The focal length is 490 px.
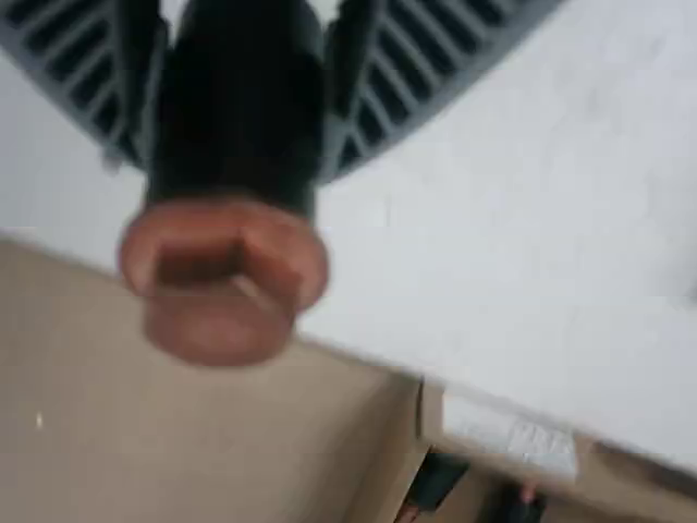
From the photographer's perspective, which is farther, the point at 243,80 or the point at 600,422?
the point at 600,422

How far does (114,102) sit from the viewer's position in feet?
0.266

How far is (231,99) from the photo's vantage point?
0.252 ft

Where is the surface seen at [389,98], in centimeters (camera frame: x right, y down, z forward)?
(0.7, -2.4, 7.8)

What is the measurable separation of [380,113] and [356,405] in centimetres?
26.1

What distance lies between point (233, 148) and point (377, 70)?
24mm

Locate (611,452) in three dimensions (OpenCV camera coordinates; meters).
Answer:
(0.155, 0.115, 0.286)

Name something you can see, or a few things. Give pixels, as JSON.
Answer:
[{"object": "cardboard box", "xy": [479, 432]}]

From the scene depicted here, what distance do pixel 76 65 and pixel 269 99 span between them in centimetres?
2.9

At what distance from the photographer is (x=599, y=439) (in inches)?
11.39

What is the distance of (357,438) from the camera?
30.3cm

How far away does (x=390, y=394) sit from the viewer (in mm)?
314

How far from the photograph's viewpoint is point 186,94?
0.079 metres

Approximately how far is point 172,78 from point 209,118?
13 millimetres

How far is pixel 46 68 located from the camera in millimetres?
73

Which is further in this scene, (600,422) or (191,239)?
(600,422)

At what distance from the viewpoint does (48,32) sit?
0.230 ft
